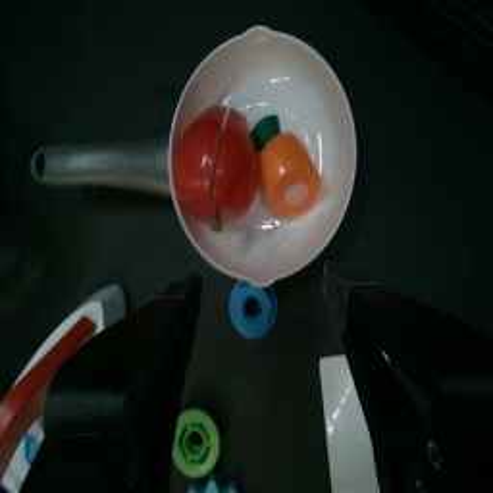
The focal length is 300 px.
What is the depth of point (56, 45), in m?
0.22
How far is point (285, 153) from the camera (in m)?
0.17
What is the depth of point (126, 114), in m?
0.21
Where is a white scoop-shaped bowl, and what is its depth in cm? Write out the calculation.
Location: (259, 72)
Edge pixels: (173, 121), (350, 191)
Apparent size = √((350 − 173)² + (191 − 121)²) = 190 px
Physical size ≈ 10.9 cm
Distance = focal length × physical size / apparent size = 300 × 10.9 / 190 = 17.2 cm
